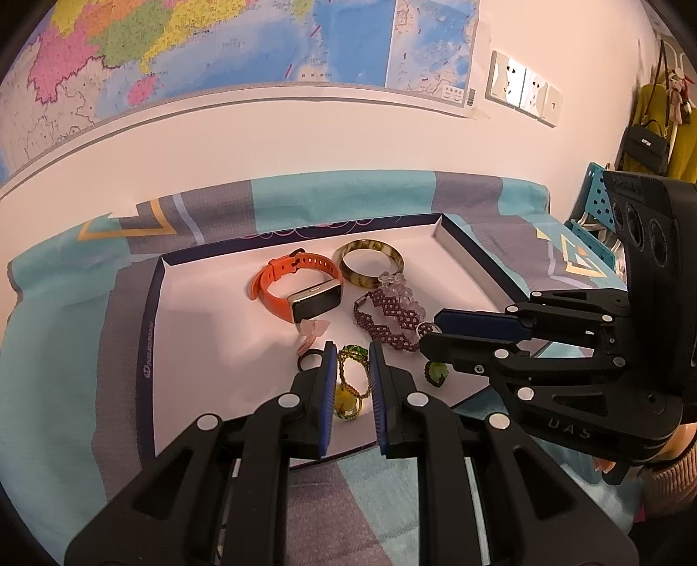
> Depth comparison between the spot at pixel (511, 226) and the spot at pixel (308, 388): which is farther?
I think the spot at pixel (511, 226).
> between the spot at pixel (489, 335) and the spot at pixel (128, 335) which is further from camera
I think the spot at pixel (128, 335).
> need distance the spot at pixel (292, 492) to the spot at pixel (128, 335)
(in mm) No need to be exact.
174 mm or so.
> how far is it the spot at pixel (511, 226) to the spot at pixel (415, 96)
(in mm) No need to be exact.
My estimate is 240 mm.
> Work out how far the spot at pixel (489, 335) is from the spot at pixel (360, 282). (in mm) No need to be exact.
It comes to 120 mm.
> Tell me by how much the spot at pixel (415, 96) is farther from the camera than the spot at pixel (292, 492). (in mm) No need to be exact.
169 mm.
